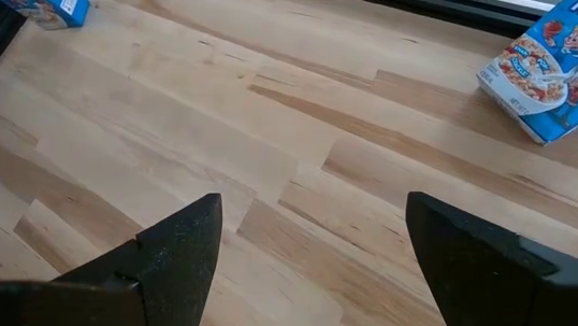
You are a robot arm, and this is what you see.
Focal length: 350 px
Moving straight along its axis, the tool tip reaches the level of the blue cereal carton located at (551, 78) after 156 mm.
In the tool frame, the blue cereal carton located at (551, 78)'s up/down displacement from the approach line is 15 mm up.
The horizontal offset in the image from the tool tip to the blue cereal carton located at (551, 78) is 182 mm to the right.
